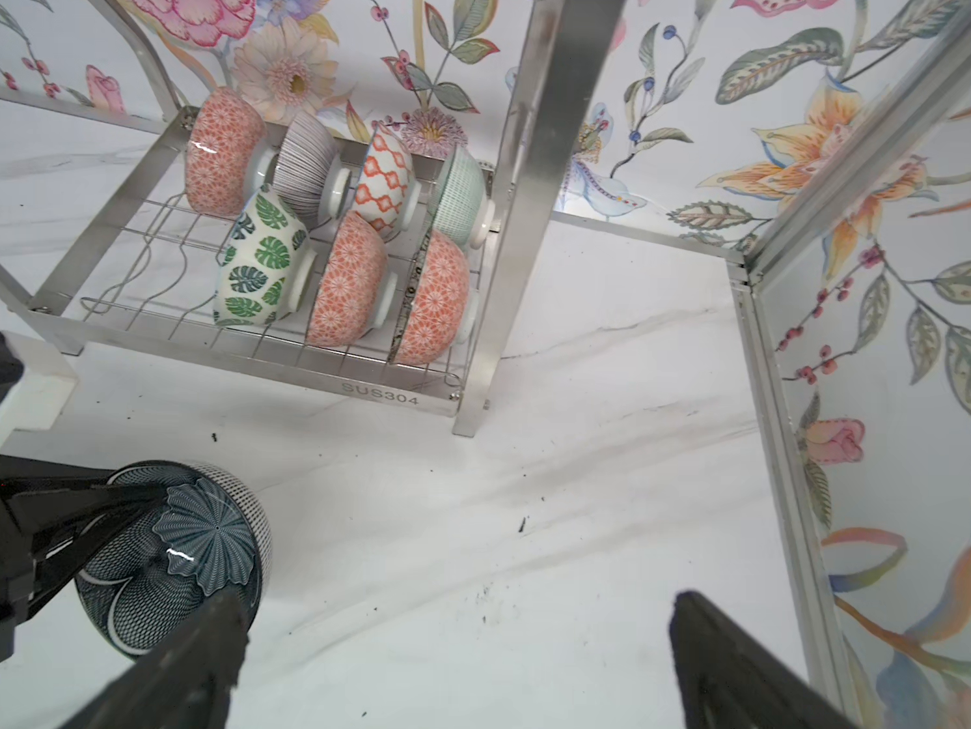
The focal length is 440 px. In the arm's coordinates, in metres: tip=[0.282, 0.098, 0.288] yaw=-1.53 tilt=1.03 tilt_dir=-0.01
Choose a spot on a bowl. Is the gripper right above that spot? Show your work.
Bowl: at (268, 255)
Spot straight below the gripper: (414, 645)
Offset right in the picture ≈ -0.127 m
Offset up in the picture ≈ 0.240 m
Picture right, in the arm's axes = (cos(yaw), sin(yaw)) = (cos(-1.53), sin(-1.53)) = (0.041, -0.999)
Picture up, in the arm's axes = (-sin(yaw), cos(yaw)) = (0.999, 0.041)
Move = offset right * picture right + offset up * picture up = -0.127 * (0.041, -0.999) + 0.240 * (0.999, 0.041) = (0.235, 0.137) m
Target = tip + move = (0.282, 0.098) + (0.235, 0.137) = (0.517, 0.235) m
Distance to move = sqrt(0.235^2 + 0.137^2) = 0.272 m
Lined up (within 0.02 m)? 0.272 >= 0.02, so no
